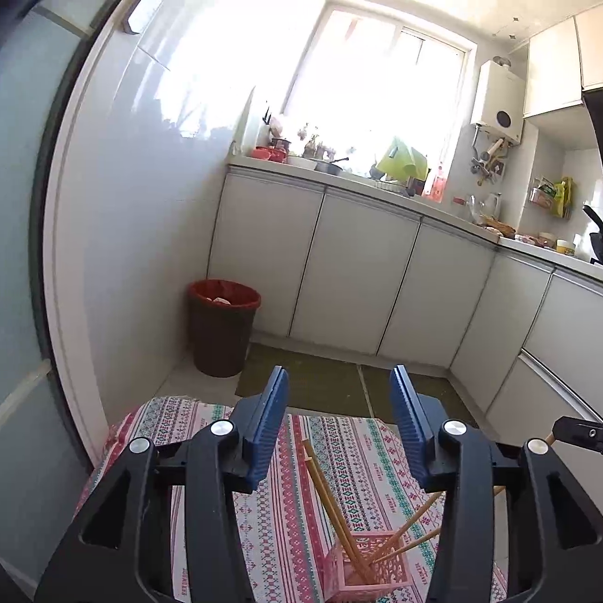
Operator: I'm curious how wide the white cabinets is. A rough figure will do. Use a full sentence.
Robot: For the white cabinets, the width is 39 cm.
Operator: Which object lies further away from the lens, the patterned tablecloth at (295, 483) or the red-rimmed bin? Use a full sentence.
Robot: Looking at the patterned tablecloth and the red-rimmed bin, the one further back is the red-rimmed bin.
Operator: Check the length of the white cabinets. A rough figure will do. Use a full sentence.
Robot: Lengthwise, the white cabinets comes in at around 61 cm.
